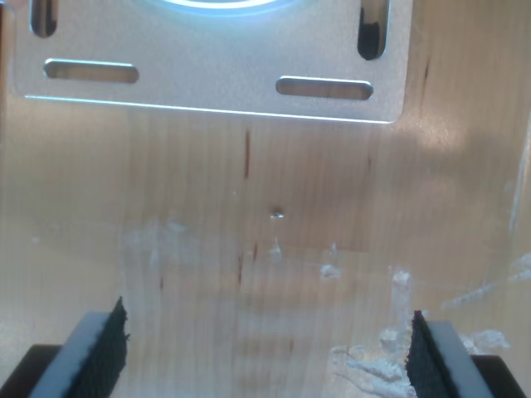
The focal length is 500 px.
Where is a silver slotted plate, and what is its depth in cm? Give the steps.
Pixel: (208, 83)
Edge pixels: (13, 61), (406, 61)
Apparent size = 406 − 13 = 393 px
Real size ≈ 12.9 cm
Distance from the camera = focal length × real size / apparent size = 500 × 12.9 / 393 = 16.4 cm
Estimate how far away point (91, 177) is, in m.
0.178
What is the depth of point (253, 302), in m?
0.179
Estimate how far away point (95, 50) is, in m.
0.167
